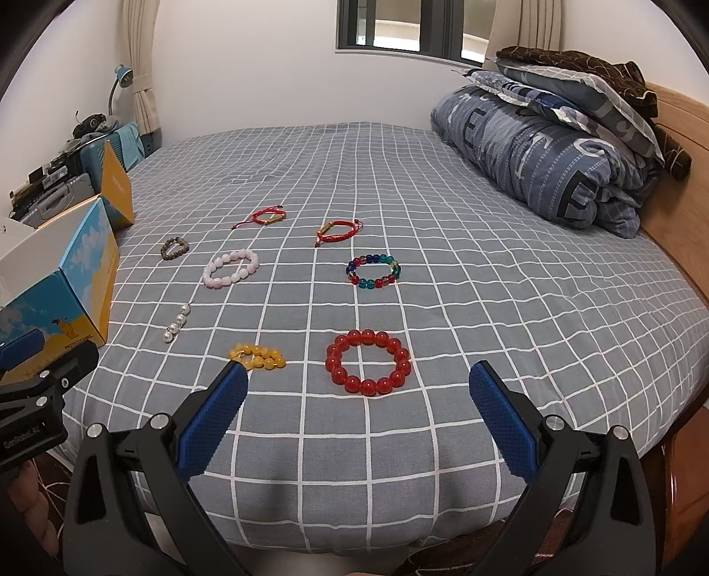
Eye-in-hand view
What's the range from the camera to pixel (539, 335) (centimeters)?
26.3 cm.

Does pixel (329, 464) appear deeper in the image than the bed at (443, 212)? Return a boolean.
False

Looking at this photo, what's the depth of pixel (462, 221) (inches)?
18.7 in.

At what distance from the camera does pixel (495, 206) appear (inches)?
22.7 in.

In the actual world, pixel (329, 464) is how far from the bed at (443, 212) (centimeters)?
47.8 cm.

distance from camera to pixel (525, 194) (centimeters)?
59.5 cm.

